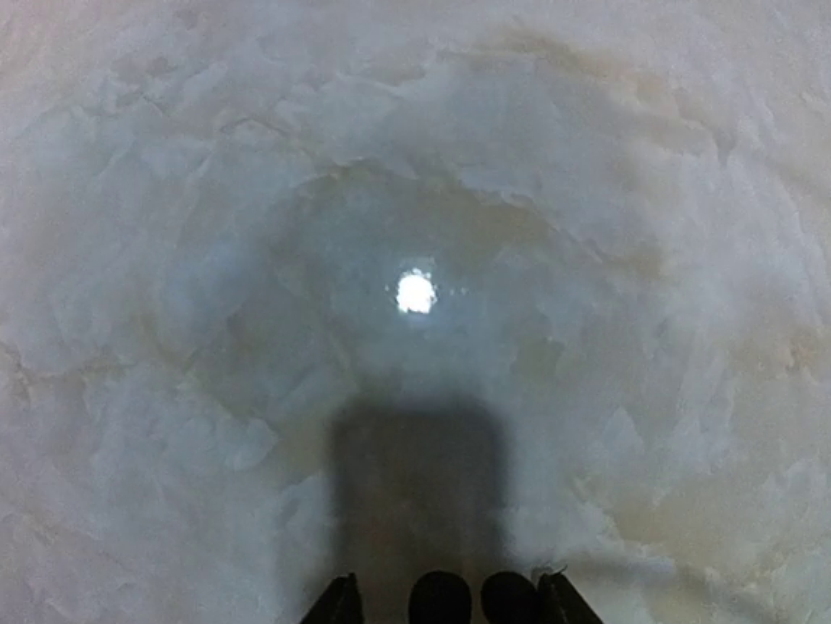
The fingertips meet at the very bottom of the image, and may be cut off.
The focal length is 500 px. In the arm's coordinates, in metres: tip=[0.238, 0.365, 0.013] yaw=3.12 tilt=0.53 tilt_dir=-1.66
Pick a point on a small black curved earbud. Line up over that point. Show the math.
Small black curved earbud: pixel (439, 614)
Spot straight below the gripper: (448, 597)
Error right in the picture ≈ -0.002 m
Error up in the picture ≈ -0.003 m
Picture right, in the arm's axes = (cos(yaw), sin(yaw)) = (cos(3.12), sin(3.12)) = (-1.000, 0.022)
Picture up, in the arm's axes = (-sin(yaw), cos(yaw)) = (-0.022, -1.000)
Move = error right × picture right + error up × picture up = -0.002 × (-1.000, 0.022) + (-0.003) × (-0.022, -1.000) = (0.002, 0.003) m
Goal = tip + move = (0.238, 0.365) + (0.002, 0.003) = (0.240, 0.368) m
Distance to move = √(0.002² + 0.003²) = 0.004 m
Lined up to begin with (within 0.02 m)? 0.004 < 0.02, so yes
